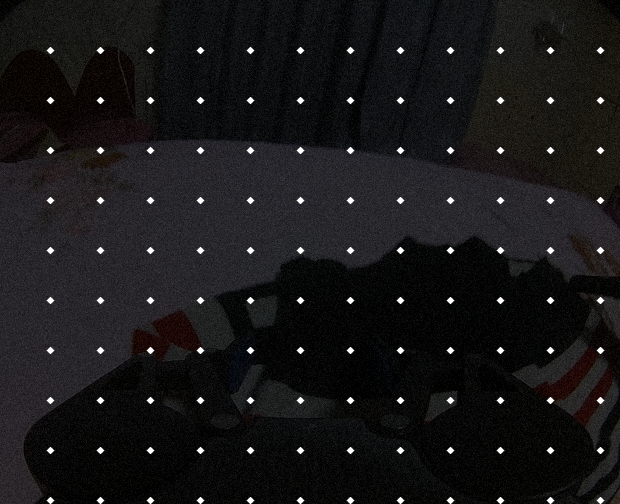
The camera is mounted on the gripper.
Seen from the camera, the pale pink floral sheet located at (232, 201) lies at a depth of 0.240 m.
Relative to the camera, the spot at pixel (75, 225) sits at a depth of 0.183 m.
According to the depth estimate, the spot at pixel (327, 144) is 1.342 m from the camera.
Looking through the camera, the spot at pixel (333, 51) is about 1.050 m away.
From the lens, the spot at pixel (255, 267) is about 0.191 m away.
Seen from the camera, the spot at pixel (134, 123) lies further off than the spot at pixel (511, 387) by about 0.949 m.
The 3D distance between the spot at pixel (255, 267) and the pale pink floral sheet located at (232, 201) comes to 0.081 m.
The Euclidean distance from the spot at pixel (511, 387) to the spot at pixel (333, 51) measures 1.414 m.
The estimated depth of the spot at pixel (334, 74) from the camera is 1.114 m.
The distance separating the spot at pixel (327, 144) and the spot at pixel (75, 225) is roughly 1.320 m.
